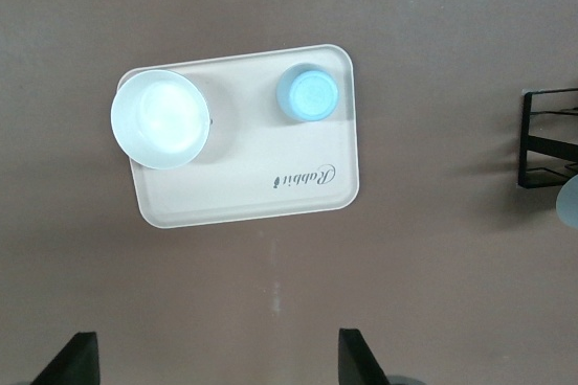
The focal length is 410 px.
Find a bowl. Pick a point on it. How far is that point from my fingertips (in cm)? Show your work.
Where the fingertips would meet: pixel (220, 337), depth ≈ 16.4 cm
Bowl: pixel (160, 119), depth ≈ 52.4 cm
Ahead = object depth - fingertip depth = 52.4 - 16.4 = 36.0 cm
Right of the fingertips ≈ -10.0 cm
Down from the fingertips ≈ -14.6 cm
Distance = √(ahead² + right² + down²) = √(36.0² + (-10.0)² + (-14.6)²) = 40.1 cm
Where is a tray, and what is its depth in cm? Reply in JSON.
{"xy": [252, 189], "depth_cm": 56.6}
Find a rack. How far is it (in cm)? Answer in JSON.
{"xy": [546, 139], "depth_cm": 49.7}
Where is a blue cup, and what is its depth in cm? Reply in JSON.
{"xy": [310, 94], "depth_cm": 44.5}
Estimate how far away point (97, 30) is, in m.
0.513
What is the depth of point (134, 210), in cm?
57.7
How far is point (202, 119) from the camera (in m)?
0.512
